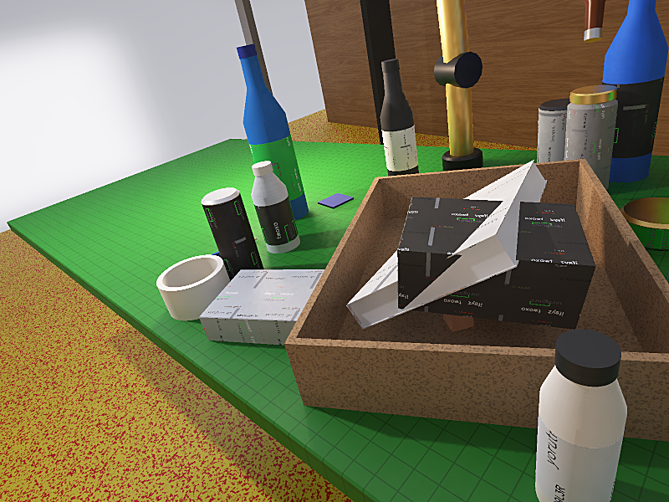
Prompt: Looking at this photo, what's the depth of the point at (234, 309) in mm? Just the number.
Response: 496

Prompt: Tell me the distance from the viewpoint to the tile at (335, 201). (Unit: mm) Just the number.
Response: 829

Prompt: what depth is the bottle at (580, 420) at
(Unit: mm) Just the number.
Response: 226

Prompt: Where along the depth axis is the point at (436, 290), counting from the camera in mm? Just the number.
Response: 373

